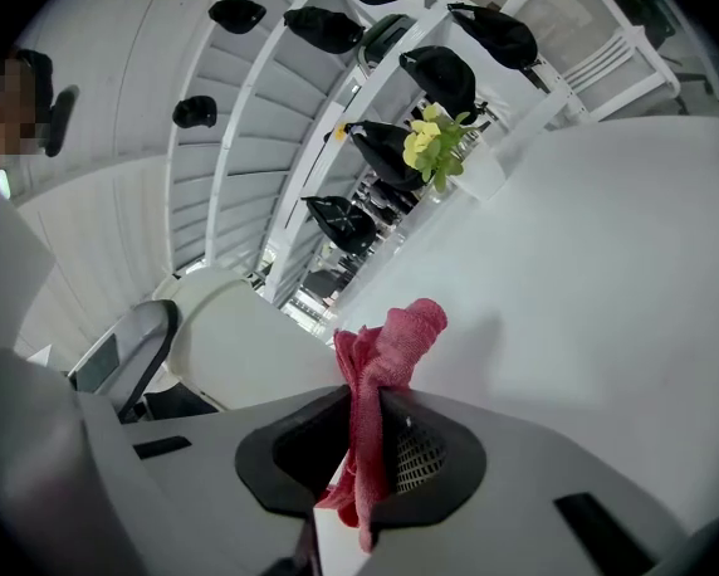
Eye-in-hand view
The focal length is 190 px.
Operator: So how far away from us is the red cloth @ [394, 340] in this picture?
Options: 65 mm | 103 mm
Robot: 103 mm
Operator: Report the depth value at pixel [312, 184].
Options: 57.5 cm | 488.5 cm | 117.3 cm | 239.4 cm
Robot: 57.5 cm
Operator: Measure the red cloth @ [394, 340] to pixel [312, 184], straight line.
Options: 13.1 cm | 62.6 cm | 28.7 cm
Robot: 62.6 cm
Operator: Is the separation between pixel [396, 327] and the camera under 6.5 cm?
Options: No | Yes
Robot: No
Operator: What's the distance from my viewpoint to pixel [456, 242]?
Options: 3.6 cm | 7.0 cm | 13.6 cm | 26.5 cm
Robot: 26.5 cm
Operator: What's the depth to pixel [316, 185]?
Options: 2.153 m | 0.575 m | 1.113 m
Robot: 0.575 m
